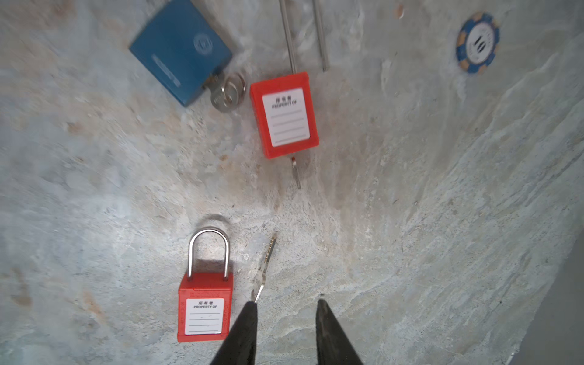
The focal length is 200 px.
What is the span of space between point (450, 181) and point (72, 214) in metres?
0.316

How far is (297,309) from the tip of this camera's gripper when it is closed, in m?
0.118

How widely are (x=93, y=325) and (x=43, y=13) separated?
0.198m

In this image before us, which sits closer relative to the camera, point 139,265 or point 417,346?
point 139,265

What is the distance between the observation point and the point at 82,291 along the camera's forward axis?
15.5 cm

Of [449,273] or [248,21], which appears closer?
[248,21]

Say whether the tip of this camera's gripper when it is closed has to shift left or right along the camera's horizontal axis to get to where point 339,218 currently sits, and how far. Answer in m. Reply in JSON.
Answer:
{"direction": "right", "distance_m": 0.053}

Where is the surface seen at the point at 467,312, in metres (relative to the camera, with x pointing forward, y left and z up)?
(0.251, -0.229, -0.132)

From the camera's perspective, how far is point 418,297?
0.228 meters

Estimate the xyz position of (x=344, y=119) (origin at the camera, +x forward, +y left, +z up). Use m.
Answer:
(0.166, -0.051, 0.058)

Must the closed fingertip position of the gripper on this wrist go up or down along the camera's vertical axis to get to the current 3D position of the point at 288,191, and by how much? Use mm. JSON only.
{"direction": "up", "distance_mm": 54}

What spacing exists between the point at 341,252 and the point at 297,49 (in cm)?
16.2

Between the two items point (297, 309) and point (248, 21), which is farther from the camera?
point (297, 309)

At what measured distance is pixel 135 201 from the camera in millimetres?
148

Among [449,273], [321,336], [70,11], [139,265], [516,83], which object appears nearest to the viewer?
[321,336]

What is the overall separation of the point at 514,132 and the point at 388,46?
0.525 ft

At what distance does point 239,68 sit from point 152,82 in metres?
0.057

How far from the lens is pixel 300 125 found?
13.9 cm

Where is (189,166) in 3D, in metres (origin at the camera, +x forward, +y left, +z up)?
(0.150, 0.067, 0.021)

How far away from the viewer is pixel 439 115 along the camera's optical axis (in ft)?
0.598

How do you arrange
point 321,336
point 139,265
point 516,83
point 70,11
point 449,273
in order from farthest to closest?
point 449,273, point 516,83, point 139,265, point 70,11, point 321,336

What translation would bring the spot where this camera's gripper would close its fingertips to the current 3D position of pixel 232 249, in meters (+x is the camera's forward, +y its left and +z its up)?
(0.078, 0.040, 0.009)

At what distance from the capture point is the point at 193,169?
0.151 meters

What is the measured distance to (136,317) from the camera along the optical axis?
0.168 m

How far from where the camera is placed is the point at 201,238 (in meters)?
0.164

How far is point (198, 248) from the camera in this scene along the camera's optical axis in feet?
0.543

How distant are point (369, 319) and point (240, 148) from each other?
212mm
